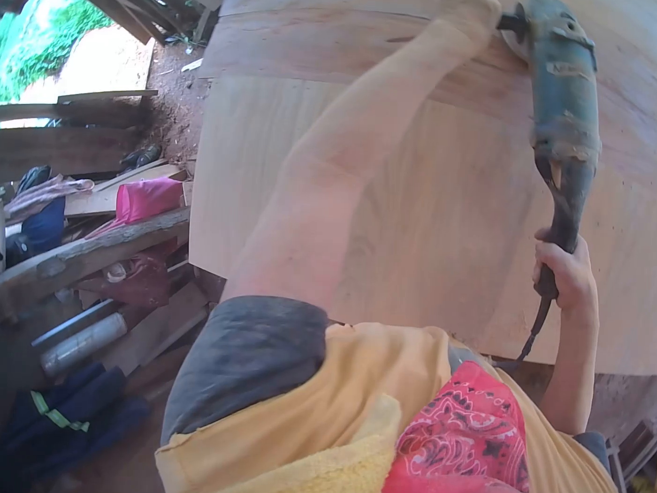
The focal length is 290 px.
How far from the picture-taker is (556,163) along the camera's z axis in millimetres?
262

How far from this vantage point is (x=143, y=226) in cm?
95.9

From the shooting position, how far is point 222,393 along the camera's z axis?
14.5cm

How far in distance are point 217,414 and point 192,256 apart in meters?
0.53

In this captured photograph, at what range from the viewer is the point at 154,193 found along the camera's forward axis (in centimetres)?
102.4

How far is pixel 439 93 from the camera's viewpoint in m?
0.39

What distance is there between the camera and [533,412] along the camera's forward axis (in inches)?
8.41

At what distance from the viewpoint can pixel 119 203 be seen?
3.040 ft

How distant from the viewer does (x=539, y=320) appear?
0.34m

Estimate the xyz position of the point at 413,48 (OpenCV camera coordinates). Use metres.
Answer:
(0.090, -0.220, 0.256)

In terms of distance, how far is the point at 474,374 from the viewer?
188 mm

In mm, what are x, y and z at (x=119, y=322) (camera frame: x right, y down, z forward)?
(-1048, 385, 1123)

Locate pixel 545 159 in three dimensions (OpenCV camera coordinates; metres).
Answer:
(0.277, -0.111, 0.281)

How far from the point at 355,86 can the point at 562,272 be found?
1.086 feet

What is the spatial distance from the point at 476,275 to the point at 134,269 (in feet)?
3.46
